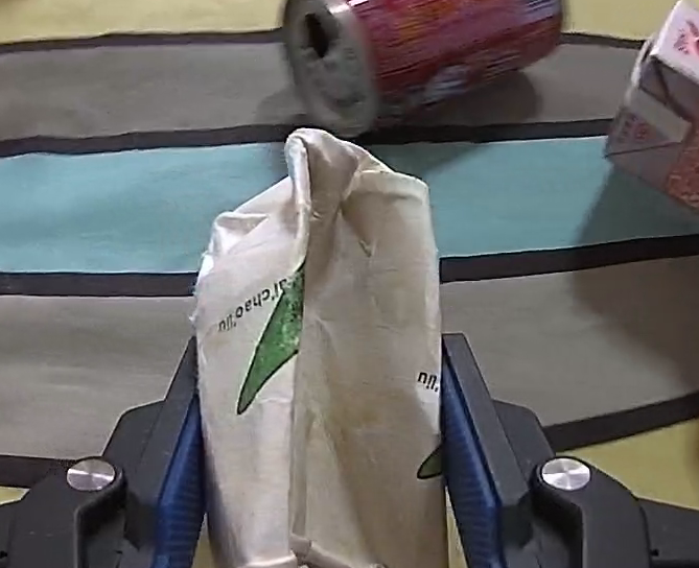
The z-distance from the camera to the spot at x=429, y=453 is 10.0 centimeters.
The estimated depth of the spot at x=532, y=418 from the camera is 9.6 centimeters.
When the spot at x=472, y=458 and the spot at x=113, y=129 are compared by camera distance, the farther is the spot at x=113, y=129.
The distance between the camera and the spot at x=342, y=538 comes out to 9.6 centimeters.
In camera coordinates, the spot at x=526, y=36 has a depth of 18.4 centimeters.
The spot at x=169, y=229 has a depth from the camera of 17.1 centimeters.
